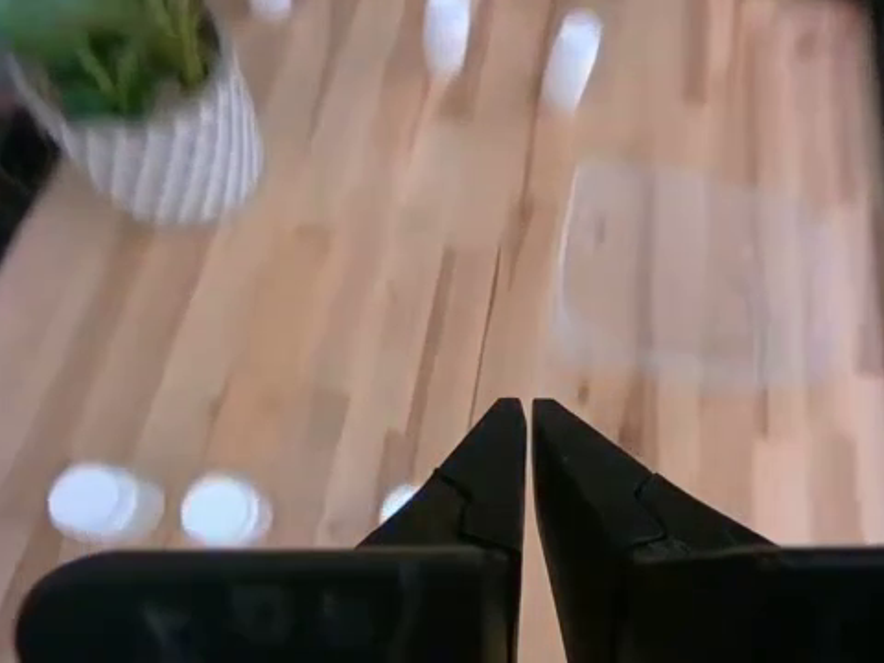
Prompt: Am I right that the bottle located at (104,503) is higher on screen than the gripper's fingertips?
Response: no

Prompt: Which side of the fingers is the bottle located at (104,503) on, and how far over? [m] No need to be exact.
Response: 0.22 to the left

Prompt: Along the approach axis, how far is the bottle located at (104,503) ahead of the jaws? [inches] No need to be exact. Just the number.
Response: 7

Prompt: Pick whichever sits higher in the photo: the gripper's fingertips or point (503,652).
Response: the gripper's fingertips

